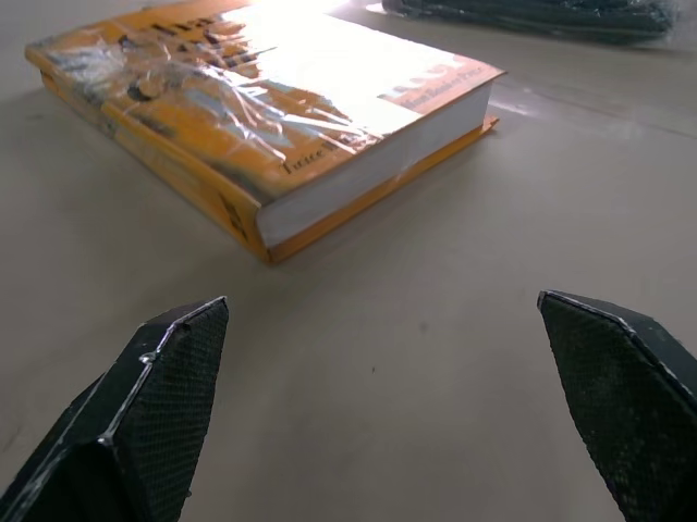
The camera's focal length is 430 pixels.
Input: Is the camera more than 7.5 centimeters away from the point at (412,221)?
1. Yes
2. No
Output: 1
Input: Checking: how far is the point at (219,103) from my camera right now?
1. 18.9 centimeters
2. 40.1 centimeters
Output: 1
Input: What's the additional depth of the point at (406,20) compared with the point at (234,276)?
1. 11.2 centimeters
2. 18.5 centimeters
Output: 2
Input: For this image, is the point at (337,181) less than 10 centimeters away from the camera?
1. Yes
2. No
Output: 2
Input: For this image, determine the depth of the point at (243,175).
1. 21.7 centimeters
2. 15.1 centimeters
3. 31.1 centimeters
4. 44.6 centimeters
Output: 2
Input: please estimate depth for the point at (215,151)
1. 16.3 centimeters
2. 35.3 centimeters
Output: 1
